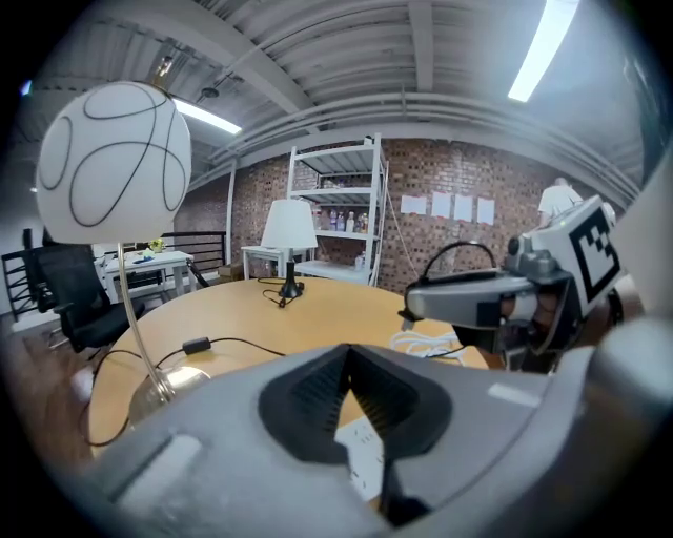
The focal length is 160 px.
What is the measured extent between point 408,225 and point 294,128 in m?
2.07

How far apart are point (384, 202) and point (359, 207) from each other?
31.4 centimetres

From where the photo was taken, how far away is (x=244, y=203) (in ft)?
8.65

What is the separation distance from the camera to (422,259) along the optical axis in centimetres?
175.0

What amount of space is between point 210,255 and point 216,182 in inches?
72.66

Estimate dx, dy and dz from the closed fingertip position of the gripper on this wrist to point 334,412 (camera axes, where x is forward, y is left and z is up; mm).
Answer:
(-28, 12, -43)

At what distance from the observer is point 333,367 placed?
0.09 meters

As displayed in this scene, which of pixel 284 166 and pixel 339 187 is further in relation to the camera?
pixel 284 166

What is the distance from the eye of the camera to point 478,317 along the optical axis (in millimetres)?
88

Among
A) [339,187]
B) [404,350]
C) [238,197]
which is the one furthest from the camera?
[238,197]

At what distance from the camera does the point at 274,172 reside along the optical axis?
7.602 feet

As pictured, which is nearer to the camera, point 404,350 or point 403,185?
point 404,350

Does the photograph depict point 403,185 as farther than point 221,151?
No

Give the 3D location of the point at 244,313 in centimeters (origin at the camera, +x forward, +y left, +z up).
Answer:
(41.9, 29.0, -14.3)

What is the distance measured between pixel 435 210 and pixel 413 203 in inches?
10.64

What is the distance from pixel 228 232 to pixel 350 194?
2.69m

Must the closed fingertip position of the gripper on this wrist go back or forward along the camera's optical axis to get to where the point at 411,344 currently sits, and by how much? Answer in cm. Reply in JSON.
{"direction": "forward", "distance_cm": 21.6}

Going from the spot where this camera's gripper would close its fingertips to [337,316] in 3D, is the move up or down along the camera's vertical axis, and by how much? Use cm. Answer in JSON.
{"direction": "down", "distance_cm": 10.5}

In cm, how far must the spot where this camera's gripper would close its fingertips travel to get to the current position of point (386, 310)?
47.5

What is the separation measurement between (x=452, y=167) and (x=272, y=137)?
256.8 cm

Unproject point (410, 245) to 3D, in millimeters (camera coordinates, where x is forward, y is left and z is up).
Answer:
(1778, -820, 245)

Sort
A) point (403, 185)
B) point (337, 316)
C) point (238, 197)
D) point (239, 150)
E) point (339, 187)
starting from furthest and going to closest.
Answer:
point (238, 197) > point (239, 150) > point (339, 187) > point (403, 185) > point (337, 316)

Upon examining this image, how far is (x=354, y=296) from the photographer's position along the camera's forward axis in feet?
2.17

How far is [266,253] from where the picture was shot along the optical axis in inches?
73.82

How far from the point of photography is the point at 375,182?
125.2 cm

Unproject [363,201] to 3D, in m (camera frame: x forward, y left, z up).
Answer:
(1.738, -0.251, 0.749)

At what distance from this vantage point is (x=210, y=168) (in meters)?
2.87
